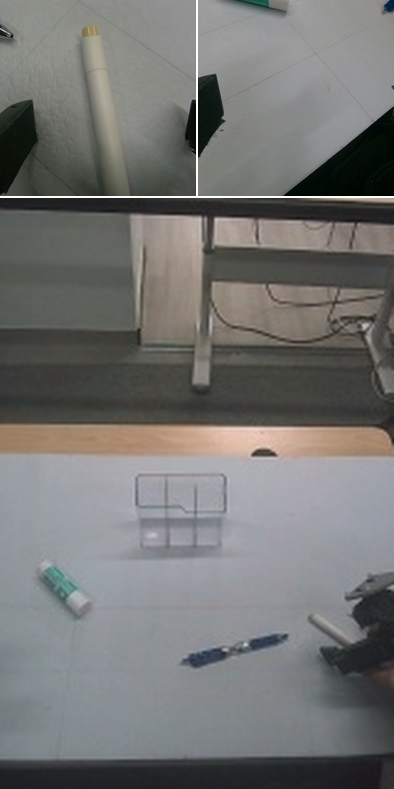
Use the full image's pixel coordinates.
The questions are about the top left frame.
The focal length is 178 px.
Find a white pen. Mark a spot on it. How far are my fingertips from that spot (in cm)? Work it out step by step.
Where the fingertips would meet: pixel (108, 108), depth ≈ 11.2 cm
White pen: pixel (103, 110), depth ≈ 9.7 cm
Ahead = object depth − fingertip depth = 9.7 − 11.2 = -1.5 cm
Right of the fingertips ≈ -0.4 cm
Down from the fingertips ≈ 0.1 cm
Straight-line distance = √(ahead² + right² + down²) = √((-1.5)² + (-0.4)² + 0.1²) = 1.6 cm
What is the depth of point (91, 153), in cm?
10.1
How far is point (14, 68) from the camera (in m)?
0.112
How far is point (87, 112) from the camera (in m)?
0.106
